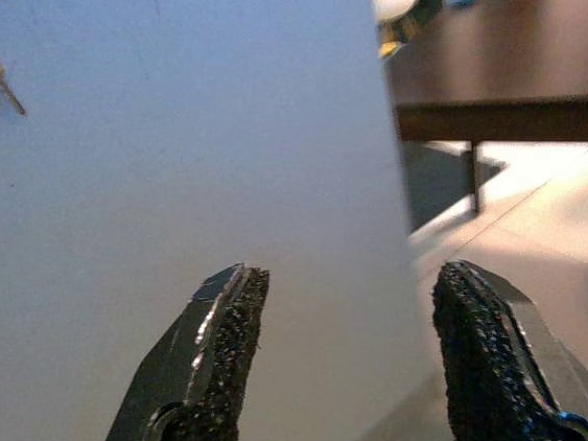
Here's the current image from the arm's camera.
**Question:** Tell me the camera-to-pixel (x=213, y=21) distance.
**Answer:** 44.7 cm

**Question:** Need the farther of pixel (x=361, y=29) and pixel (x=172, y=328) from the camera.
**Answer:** pixel (x=361, y=29)

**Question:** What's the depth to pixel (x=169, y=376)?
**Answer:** 7.2 cm

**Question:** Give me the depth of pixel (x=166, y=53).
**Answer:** 43.6 cm

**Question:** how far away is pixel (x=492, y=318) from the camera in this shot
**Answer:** 8.0 cm

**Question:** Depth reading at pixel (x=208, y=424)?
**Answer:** 6.9 cm

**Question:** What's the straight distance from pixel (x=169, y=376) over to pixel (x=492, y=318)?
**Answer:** 6.0 cm

